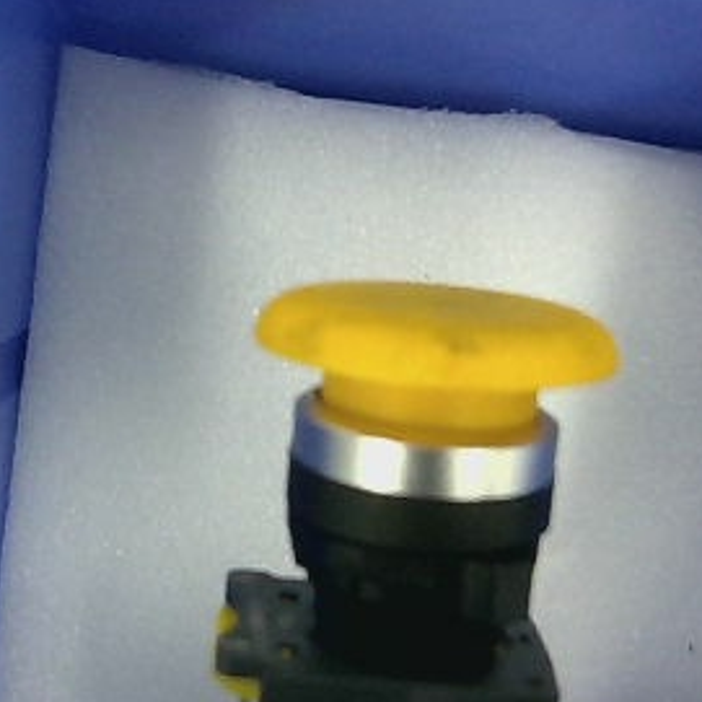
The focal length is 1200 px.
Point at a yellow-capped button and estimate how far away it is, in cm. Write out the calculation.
Position in the image: (423, 361)
Edges: (268, 349), (604, 377)
Size in the image = √((604 − 268)² + (377 − 349)²) = 337 px
Real size ≈ 3.9 cm
Distance from the camera = focal length × real size / size in the image = 1200 × 3.9 / 337 = 13.9 cm
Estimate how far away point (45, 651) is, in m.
0.231
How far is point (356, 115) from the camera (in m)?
0.213
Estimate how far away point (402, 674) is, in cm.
13.7
